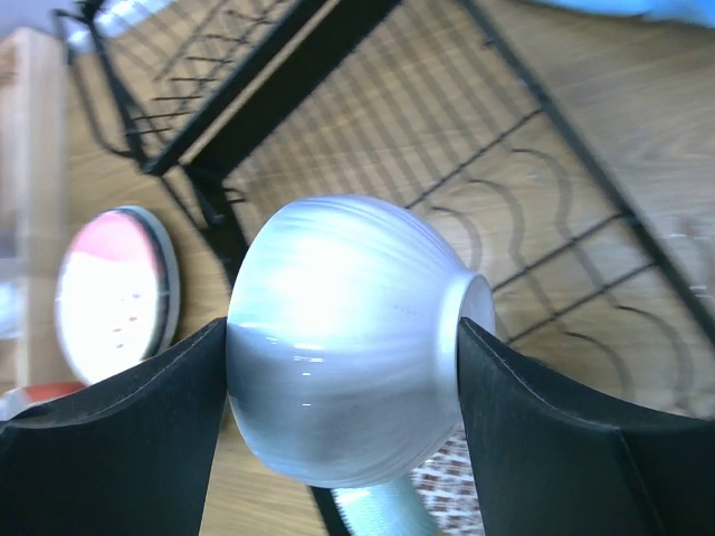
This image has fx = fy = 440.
Prompt: Camera distance of the surface at x=313, y=185? A rough figure will do. Write numbers in words.
Response: Seventeen inches

Prompt: Guess how far the surface at x=207, y=102 is from the lens. A rough figure will do. Write numbers in words.
Response: Thirteen inches

Prompt: Does the surface at x=196, y=420 fall at a range of less than 10 inches from the camera?
Response: Yes

Prompt: How far is the surface at x=292, y=433 from me, looking through this camera? A rough figure will do. Write numbers in words.
Response: Five inches

Prompt: Tell me which of the surface at x=425, y=346 and the surface at x=136, y=185 is more distant from the lens.
Response: The surface at x=136, y=185

Prompt: What distance is the surface at x=318, y=218 from the camera at? A rough figure will do. Write numbers in words.
Response: Six inches

Prompt: Using depth, how far is the surface at x=292, y=433 from the surface at x=318, y=218? A rough figure will do. Write numbers in words.
Response: Three inches

